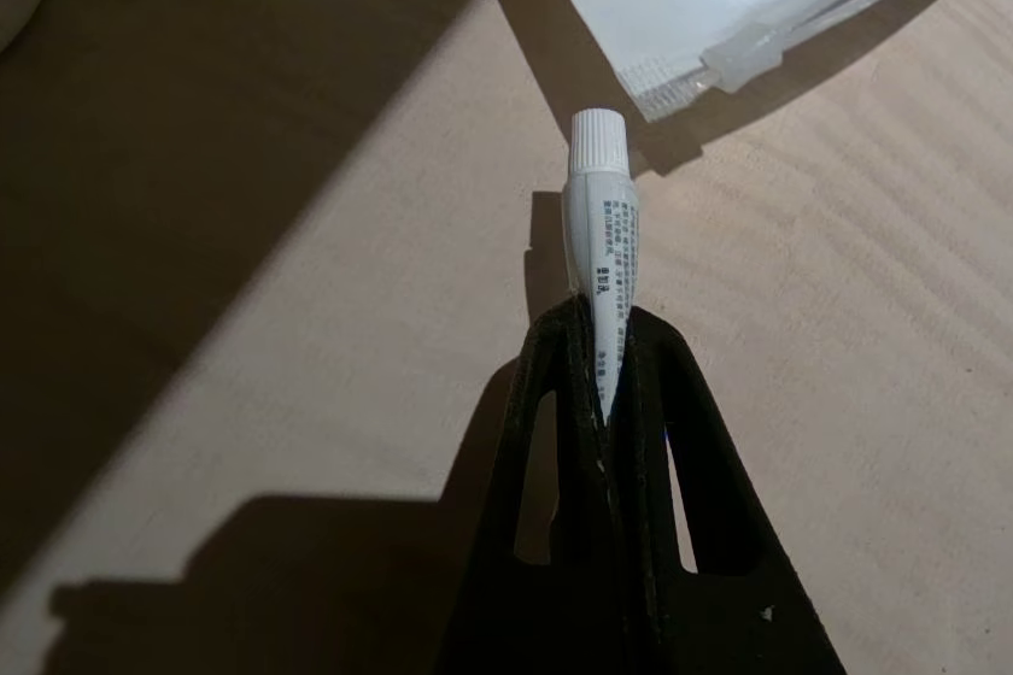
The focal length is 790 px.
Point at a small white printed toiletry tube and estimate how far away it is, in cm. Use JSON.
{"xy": [602, 235], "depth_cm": 12.2}
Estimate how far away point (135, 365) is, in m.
0.128
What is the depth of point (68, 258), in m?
0.130
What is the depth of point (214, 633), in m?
0.122
